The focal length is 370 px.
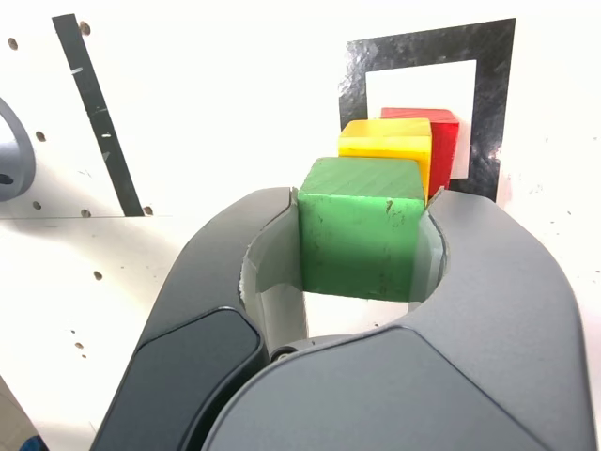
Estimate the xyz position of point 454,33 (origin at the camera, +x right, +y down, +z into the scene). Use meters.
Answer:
(0.086, -0.106, 0.201)

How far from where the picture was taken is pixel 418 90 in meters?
0.217

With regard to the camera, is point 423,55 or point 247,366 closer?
point 247,366

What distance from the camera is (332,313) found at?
1.006 feet

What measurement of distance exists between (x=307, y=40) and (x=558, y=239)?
0.671 feet

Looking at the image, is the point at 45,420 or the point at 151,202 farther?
the point at 45,420

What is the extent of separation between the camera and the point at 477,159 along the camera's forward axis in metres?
0.227

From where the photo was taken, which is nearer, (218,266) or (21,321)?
(218,266)

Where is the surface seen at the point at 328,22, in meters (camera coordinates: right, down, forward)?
(0.018, -0.119, 0.212)

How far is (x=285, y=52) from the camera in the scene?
224mm

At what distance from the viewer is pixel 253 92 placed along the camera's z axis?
240mm

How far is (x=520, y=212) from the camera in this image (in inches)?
9.26

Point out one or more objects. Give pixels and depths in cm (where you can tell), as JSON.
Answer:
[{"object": "yellow cube", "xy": [386, 147]}, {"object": "straight black strip", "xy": [99, 113], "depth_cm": 27.2}, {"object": "green cube", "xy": [361, 225], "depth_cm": 10.9}, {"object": "red cube", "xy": [439, 141], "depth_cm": 18.8}]

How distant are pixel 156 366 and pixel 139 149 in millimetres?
248

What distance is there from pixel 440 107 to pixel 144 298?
0.303m

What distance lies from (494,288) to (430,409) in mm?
29

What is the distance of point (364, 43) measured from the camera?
0.698ft

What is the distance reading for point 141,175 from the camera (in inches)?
11.36
